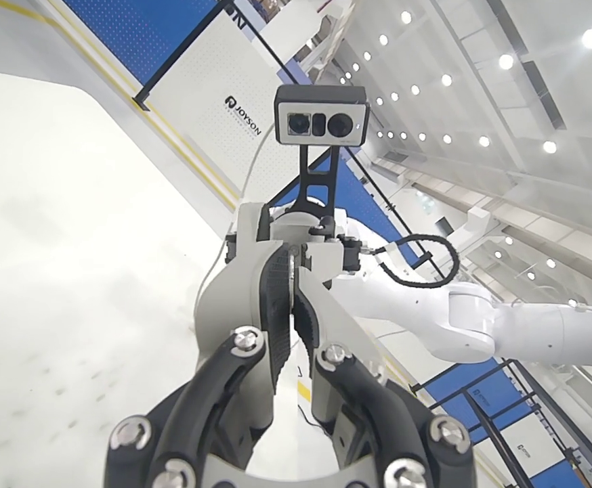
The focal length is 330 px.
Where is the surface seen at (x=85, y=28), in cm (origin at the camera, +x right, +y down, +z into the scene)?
(-160.2, -164.0, 249.7)

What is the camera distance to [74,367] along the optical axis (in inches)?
9.29

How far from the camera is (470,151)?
866.6 centimetres

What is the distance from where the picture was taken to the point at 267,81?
2.66 metres

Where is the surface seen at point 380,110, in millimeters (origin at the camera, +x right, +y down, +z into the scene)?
(2487, -3924, 9804)

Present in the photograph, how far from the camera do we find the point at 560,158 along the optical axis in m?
6.54

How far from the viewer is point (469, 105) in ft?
25.03

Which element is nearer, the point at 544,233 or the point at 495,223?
the point at 544,233

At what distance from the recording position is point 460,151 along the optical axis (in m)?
8.98

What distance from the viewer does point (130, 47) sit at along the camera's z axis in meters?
2.54

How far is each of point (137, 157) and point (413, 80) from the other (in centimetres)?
960.4

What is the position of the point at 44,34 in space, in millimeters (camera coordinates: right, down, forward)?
(-1639, -1369, 2105)

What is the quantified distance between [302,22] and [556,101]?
5.34 m

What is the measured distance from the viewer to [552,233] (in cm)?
674.5

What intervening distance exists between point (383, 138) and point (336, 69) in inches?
99.21

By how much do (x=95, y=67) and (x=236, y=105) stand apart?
108.3 cm

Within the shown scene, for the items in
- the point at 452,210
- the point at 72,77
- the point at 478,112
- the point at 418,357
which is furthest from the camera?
the point at 452,210

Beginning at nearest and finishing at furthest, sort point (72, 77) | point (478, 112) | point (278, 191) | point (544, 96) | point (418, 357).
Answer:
point (72, 77)
point (278, 191)
point (418, 357)
point (544, 96)
point (478, 112)

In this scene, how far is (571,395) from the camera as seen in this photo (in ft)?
18.57

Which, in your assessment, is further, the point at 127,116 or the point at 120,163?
the point at 127,116

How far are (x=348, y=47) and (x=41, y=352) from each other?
1108.0cm

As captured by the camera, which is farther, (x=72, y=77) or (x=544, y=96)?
(x=544, y=96)

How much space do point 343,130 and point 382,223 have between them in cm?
281.1
